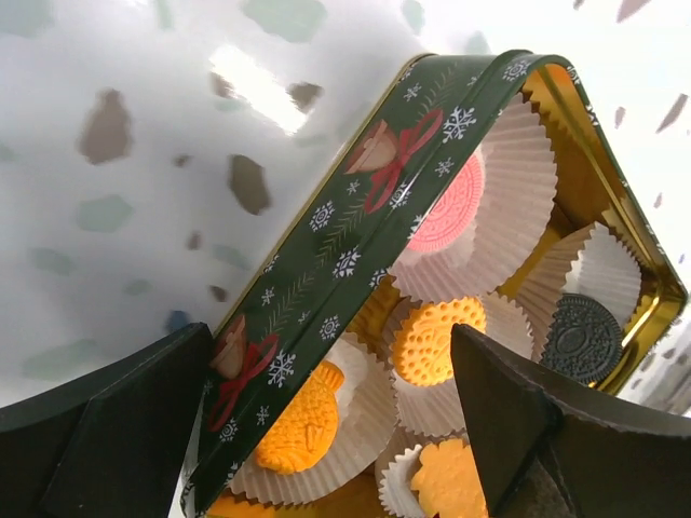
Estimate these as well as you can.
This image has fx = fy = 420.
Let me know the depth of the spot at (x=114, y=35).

10.8 centimeters

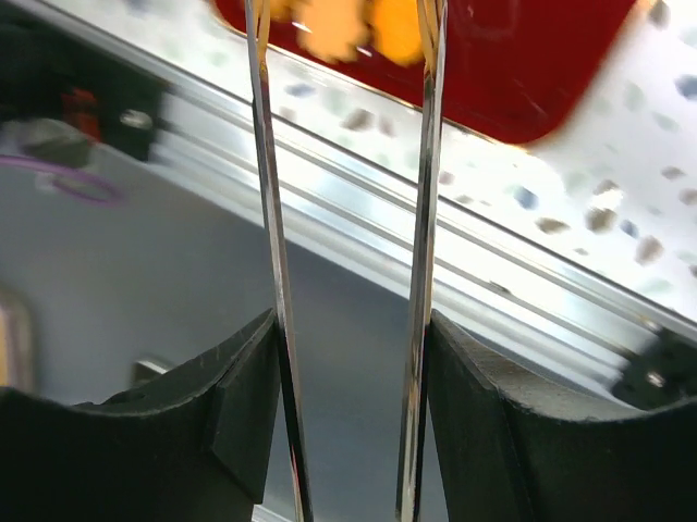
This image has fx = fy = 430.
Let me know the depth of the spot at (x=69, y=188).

38.8 centimeters

